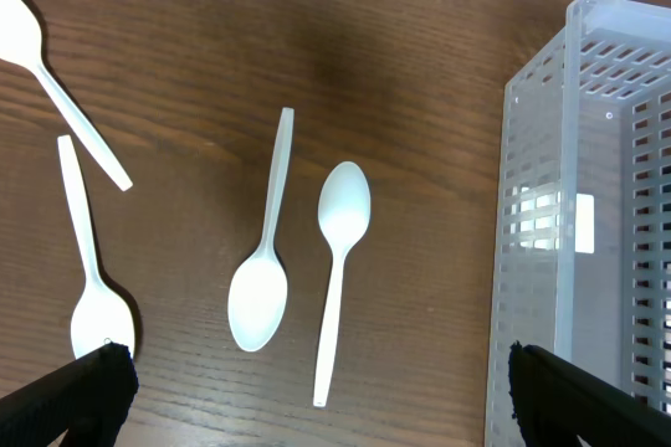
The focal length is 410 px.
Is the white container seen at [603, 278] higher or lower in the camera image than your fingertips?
Higher.
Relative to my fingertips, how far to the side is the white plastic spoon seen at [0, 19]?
0.214 m left.
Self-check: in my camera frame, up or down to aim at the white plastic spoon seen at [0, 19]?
Up.
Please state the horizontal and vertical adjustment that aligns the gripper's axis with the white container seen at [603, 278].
0.219 m right, then 0.099 m down.
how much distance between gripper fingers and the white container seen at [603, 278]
0.304 m.
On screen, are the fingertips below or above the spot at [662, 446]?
Above.
